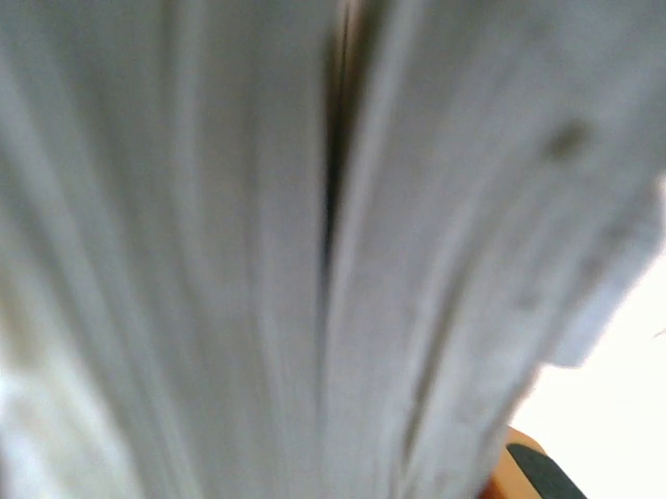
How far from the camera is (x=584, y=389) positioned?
26.5cm

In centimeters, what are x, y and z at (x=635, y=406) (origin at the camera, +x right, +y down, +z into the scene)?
(18.4, 9.7, 24.5)

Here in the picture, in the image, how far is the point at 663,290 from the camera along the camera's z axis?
0.24 meters

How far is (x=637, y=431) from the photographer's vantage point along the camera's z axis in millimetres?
243

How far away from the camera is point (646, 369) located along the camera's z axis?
0.24 metres

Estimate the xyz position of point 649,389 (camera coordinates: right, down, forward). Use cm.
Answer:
(19.0, 8.5, 24.1)

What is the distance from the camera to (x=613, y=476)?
24.8 cm

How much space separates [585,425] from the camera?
26.2 cm

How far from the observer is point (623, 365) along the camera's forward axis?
0.25 meters

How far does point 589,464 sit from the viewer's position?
0.847 ft

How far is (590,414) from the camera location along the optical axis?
26.1 centimetres
